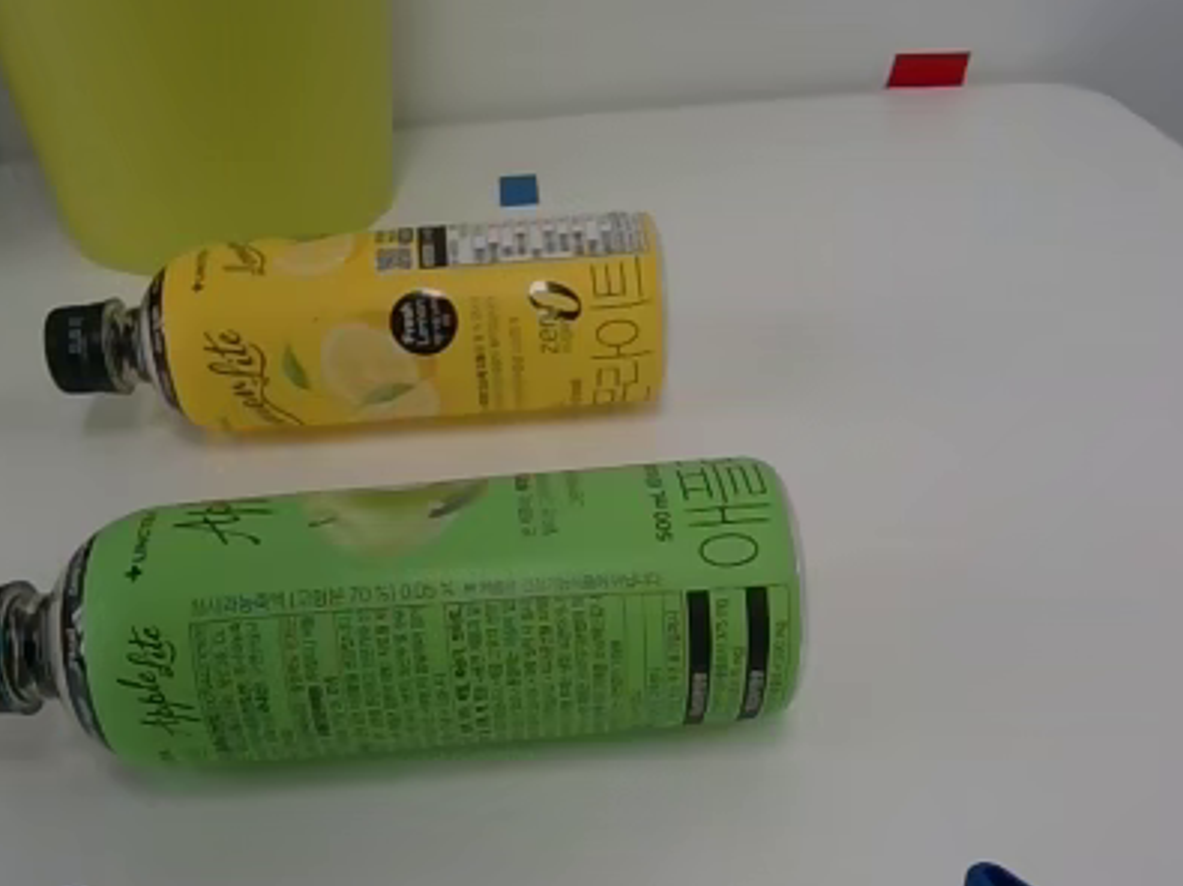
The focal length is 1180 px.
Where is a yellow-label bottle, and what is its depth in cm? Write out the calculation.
Pixel: (543, 312)
Edge pixels: (49, 353), (664, 305)
Size in pixels = √((664 − 49)² + (353 − 305)²) = 617 px
Actual size ≈ 20.3 cm
Depth = focal length × actual size ÷ size in pixels = 1180 × 20.3 ÷ 617 = 38.8 cm
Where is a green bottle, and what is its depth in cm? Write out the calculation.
Pixel: (414, 618)
Edge pixels: (345, 493), (367, 752)
Size in pixels = √((367 − 345)² + (752 − 493)²) = 260 px
Actual size ≈ 6.0 cm
Depth = focal length × actual size ÷ size in pixels = 1180 × 6.0 ÷ 260 = 27.2 cm
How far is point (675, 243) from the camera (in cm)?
51.8
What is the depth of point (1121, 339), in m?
0.436
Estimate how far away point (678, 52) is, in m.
0.641
